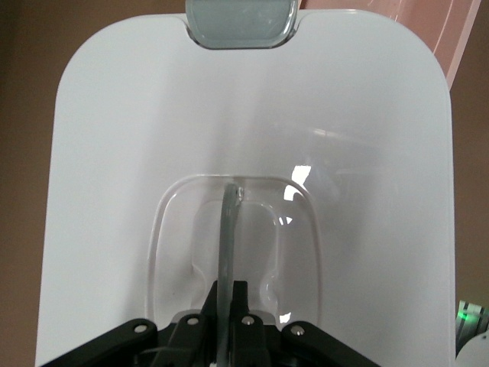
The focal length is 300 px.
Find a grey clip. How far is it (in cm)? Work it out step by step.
Pixel: (219, 23)
Opposite edges: (189, 24), (293, 24)
Size in pixels = 293 - 189 = 104 px
True size ≈ 5.8 cm
Distance = focal length * true size / size in pixels = 300 * 5.8 / 104 = 16.7 cm
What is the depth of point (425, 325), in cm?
15.3
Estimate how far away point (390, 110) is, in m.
0.159
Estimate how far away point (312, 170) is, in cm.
16.2
